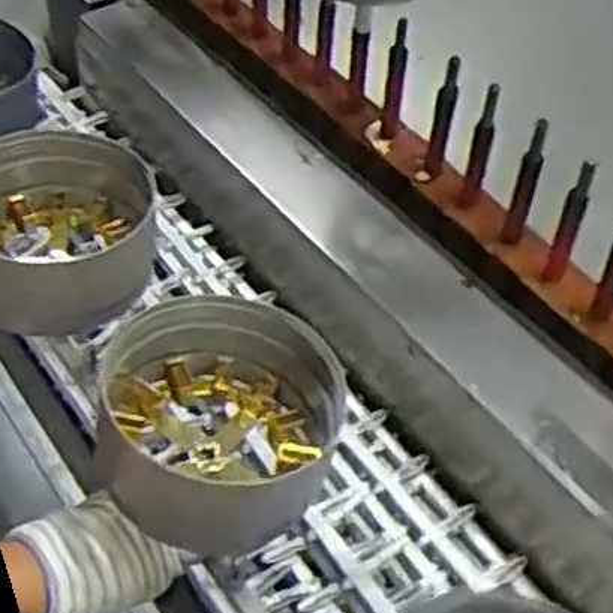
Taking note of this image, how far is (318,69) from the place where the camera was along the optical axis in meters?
0.98

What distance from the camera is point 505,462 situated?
2.852 feet

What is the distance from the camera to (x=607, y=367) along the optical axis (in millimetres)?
790

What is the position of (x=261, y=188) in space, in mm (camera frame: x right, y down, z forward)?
(-46, -121, 1008)

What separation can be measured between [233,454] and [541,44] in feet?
3.52

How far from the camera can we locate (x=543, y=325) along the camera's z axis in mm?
830

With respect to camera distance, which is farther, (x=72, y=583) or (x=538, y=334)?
(x=538, y=334)

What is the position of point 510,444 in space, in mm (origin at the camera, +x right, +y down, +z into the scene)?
(173, 117, 865)

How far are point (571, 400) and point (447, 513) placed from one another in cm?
13.5

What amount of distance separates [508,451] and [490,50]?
81.4 cm

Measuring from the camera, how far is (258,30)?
102.2 cm

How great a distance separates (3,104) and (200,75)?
405 millimetres

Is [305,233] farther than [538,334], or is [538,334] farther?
[305,233]

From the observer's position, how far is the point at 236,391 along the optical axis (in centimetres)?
62.9

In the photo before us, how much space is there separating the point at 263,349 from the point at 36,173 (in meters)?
0.22

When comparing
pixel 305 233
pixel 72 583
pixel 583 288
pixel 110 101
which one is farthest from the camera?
pixel 110 101

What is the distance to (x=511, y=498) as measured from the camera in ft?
2.85

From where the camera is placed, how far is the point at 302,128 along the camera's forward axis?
3.274 feet

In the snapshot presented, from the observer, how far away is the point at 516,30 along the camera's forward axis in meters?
1.48

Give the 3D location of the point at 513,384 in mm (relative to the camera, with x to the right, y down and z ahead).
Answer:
(172, 64, 844)

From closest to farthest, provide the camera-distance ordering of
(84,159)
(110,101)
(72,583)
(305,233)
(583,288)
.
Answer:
(72,583) < (84,159) < (583,288) < (305,233) < (110,101)

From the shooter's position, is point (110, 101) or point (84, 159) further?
point (110, 101)

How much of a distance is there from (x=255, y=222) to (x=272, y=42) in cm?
18.3
